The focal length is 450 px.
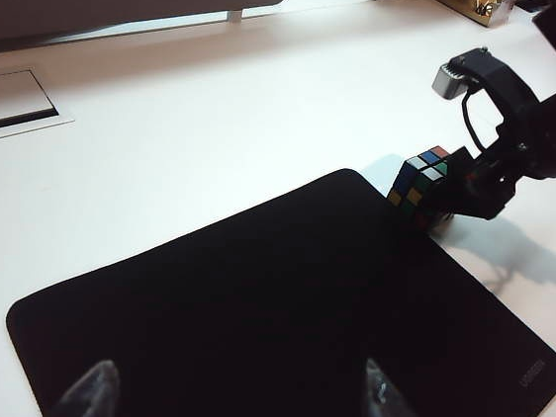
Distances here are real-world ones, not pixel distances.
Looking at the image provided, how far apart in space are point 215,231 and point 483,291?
0.846 feet

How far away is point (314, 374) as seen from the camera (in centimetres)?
33.8

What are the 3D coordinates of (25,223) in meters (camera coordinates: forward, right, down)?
(0.382, -0.213, 0.013)

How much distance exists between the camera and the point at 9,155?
429 millimetres

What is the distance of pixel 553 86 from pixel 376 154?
0.45m

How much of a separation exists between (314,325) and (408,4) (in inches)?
30.85

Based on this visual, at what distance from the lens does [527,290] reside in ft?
1.45

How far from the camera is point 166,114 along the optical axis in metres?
0.52

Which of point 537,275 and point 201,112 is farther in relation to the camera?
point 201,112

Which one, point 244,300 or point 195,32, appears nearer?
point 244,300

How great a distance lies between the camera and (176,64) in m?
0.59

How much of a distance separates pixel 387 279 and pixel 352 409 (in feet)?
0.42

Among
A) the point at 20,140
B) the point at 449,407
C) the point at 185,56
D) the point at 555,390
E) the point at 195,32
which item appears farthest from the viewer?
the point at 195,32

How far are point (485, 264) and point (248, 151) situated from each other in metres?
0.27

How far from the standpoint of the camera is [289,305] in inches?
14.69

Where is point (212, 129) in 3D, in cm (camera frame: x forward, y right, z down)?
(51.5, -7.6, -9.1)

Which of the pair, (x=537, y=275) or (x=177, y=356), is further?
(x=537, y=275)

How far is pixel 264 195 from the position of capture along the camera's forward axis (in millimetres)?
460

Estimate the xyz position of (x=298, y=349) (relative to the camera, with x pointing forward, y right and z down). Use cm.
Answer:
(34.9, 1.6, 10.9)

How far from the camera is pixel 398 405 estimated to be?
8.3cm

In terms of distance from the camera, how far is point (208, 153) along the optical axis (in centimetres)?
48.6

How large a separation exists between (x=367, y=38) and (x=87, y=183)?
0.55 metres

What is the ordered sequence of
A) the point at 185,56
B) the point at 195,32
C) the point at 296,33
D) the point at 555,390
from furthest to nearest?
the point at 296,33
the point at 195,32
the point at 185,56
the point at 555,390
